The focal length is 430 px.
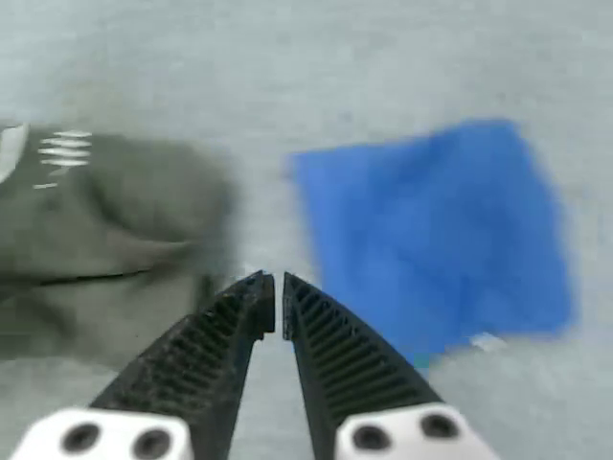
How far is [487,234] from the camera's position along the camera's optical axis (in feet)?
0.936

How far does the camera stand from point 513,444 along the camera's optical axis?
31.2 cm

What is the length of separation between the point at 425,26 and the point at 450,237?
0.152m

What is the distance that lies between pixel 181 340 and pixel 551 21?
1.181ft

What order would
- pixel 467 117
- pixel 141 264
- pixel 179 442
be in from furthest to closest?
pixel 467 117 > pixel 141 264 > pixel 179 442

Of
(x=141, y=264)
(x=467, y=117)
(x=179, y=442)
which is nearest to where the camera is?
(x=179, y=442)

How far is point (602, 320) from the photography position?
32.6 centimetres

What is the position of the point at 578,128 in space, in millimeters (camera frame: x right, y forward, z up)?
(208, 327, 71)

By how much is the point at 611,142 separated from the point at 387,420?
0.351 m

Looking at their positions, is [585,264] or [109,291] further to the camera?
[585,264]

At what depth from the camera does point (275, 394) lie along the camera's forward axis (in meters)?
0.285

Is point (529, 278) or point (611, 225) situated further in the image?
point (611, 225)

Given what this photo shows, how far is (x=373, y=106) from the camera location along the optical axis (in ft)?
0.991

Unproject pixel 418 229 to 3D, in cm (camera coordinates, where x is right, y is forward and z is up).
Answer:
(7.5, 28.1, -0.3)

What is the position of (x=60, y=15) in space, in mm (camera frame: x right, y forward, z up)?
(-150, 272, 130)

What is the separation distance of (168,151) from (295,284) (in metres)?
0.177

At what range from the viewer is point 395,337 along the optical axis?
0.904 ft

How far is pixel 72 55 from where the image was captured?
272 mm

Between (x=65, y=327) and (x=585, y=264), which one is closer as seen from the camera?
(x=65, y=327)

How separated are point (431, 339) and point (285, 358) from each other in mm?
95

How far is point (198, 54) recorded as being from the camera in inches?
11.19

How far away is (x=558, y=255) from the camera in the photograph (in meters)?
0.287

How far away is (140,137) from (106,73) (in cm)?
4.5
